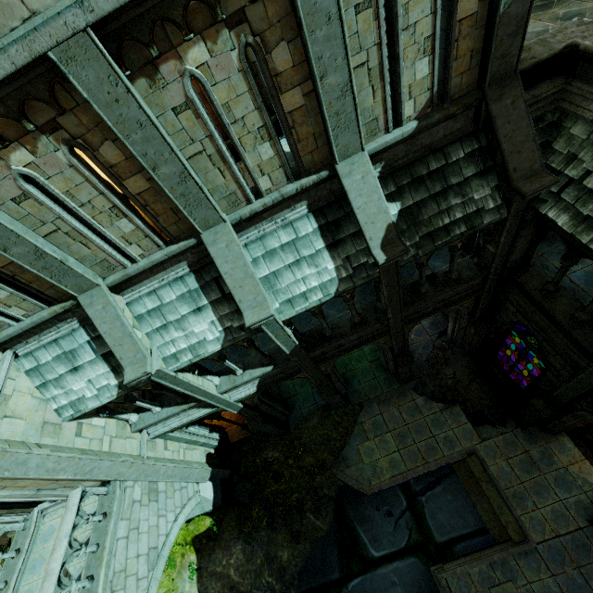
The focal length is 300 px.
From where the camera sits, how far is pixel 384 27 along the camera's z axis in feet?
15.5

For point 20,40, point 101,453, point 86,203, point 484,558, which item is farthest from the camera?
point 484,558

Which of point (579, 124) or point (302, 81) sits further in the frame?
point (579, 124)

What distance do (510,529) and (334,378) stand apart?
7.87 metres

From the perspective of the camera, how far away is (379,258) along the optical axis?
20.7 ft

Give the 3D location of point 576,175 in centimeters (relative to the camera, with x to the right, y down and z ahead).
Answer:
(577, -249, 610)

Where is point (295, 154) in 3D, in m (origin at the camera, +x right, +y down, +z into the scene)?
(-0.03, -2.83, 5.91)

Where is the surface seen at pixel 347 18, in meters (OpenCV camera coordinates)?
(0.79, -4.27, 4.56)

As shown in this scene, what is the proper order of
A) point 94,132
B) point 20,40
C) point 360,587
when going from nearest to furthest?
point 20,40
point 94,132
point 360,587

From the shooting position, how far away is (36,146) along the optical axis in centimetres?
463

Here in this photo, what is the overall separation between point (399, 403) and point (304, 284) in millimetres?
9335

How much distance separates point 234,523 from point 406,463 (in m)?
7.91

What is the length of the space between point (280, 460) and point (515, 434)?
9.81 metres

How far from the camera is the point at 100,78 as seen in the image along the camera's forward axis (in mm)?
4062

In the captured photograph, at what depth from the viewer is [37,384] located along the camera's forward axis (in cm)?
786

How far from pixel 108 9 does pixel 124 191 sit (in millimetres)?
2577

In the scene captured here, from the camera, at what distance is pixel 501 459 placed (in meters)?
11.4

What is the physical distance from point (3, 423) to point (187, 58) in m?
8.66

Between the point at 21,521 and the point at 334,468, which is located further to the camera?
the point at 334,468

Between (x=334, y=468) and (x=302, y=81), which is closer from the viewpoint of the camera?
(x=302, y=81)

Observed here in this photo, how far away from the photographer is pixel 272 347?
9.88 metres

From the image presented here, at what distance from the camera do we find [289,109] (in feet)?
17.3

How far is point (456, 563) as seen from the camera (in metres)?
10.4
